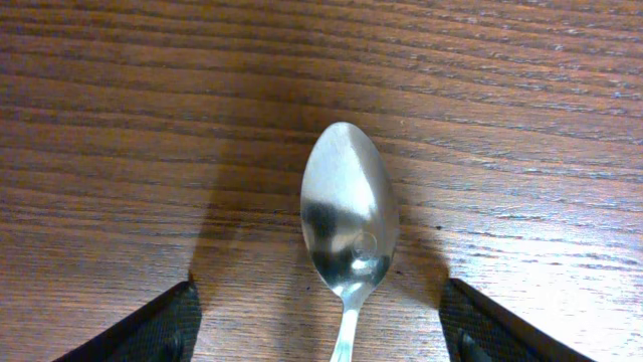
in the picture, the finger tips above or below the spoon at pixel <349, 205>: below
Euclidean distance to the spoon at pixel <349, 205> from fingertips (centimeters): 3.4
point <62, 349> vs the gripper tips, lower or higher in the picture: lower
